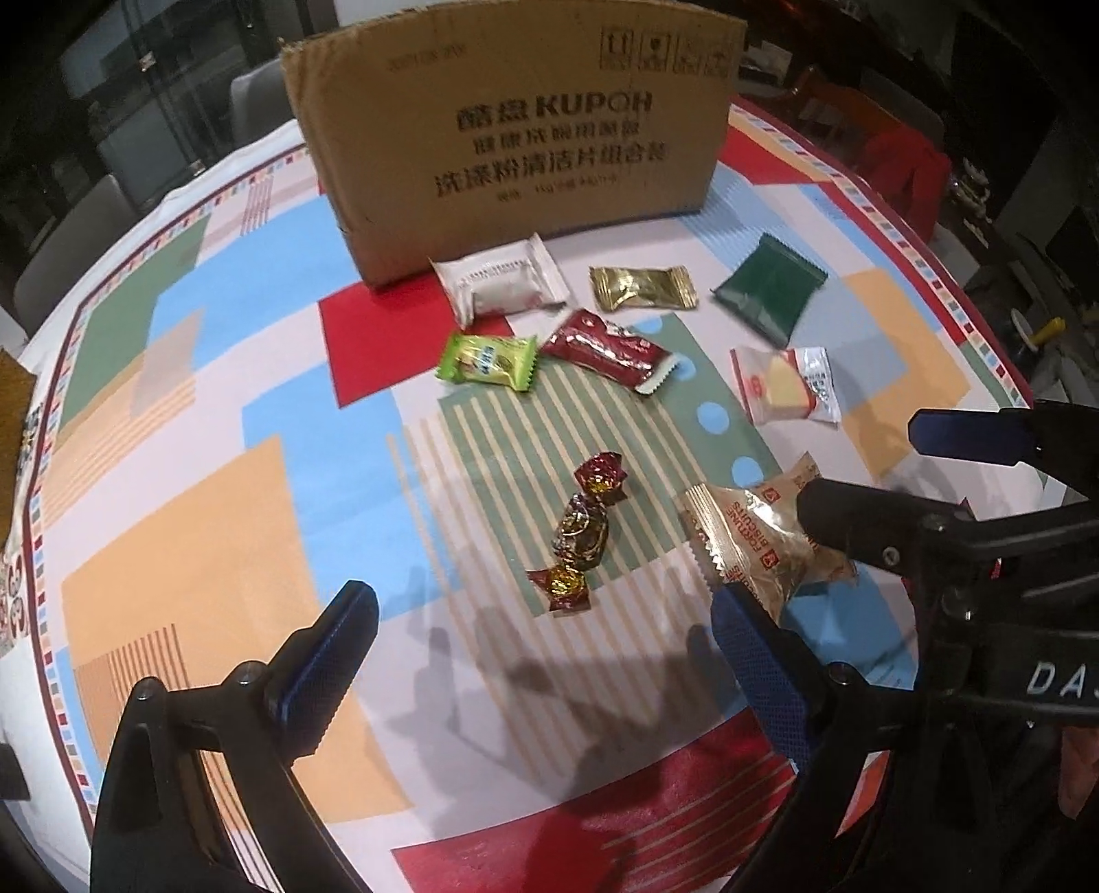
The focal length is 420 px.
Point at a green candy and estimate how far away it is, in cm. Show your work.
Pixel: (488, 361)
Endpoints: (443, 352), (536, 366)
Apparent size = √((536 - 443)² + (366 - 352)²) = 94 px
True size ≈ 4.4 cm
Distance = focal length · true size / apparent size = 420 · 4.4 / 94 = 19.7 cm
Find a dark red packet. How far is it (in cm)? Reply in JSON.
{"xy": [608, 351], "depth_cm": 18.3}
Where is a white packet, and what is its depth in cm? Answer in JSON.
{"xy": [502, 282], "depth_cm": 19.1}
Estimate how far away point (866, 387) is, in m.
0.199
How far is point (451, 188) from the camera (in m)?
0.174
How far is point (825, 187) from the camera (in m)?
0.285
